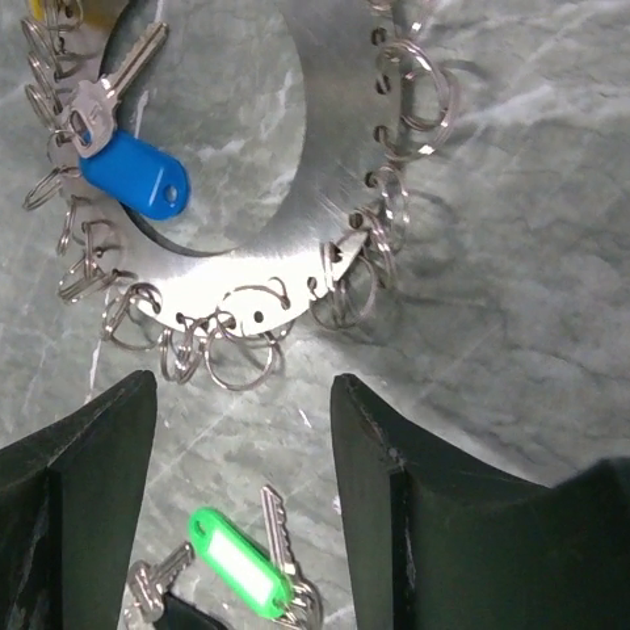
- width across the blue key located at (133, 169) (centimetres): 2
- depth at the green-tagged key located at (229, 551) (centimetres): 21
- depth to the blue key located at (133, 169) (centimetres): 19
